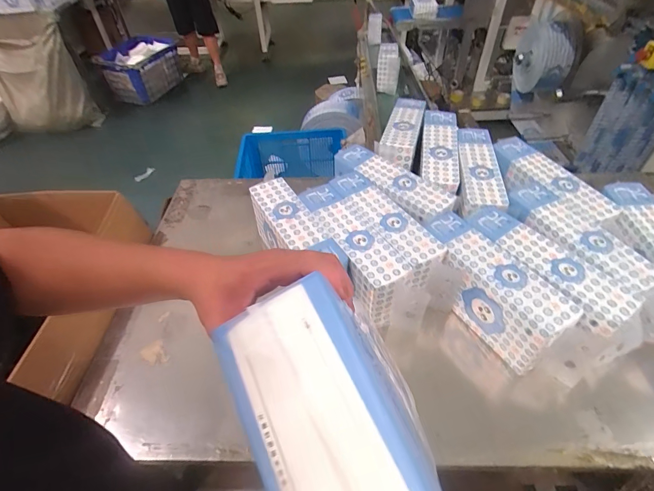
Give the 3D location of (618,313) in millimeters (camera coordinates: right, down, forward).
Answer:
(494, 115, 604)

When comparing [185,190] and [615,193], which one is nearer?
[615,193]

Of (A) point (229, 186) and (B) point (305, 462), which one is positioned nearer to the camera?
(B) point (305, 462)

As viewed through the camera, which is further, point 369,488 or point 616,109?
point 616,109

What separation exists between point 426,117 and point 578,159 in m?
1.243

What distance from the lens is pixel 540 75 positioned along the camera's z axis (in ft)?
7.326

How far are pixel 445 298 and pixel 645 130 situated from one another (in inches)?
54.45

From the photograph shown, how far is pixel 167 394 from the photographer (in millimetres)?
686

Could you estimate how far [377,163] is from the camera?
89.9cm

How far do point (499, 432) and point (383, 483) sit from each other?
0.605m

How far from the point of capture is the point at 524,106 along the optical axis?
2.394 metres

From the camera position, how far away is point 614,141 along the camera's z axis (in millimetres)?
1600

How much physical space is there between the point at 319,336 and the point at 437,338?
26.95 inches

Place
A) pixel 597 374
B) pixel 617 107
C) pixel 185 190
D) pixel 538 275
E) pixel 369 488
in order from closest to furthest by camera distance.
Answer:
pixel 369 488 < pixel 538 275 < pixel 597 374 < pixel 185 190 < pixel 617 107

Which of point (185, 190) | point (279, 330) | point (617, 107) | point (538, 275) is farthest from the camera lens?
point (617, 107)

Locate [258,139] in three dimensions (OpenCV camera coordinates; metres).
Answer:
(-0.362, -0.561, 1.888)

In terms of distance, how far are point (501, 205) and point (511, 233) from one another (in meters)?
0.092

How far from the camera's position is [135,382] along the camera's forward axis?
70.5cm

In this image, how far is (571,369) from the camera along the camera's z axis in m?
0.652

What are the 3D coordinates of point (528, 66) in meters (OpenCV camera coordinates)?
(1.283, -1.134, 2.264)

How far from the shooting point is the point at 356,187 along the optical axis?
83.9cm

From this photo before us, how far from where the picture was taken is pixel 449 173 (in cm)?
87.1

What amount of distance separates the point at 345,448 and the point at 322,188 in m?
0.682
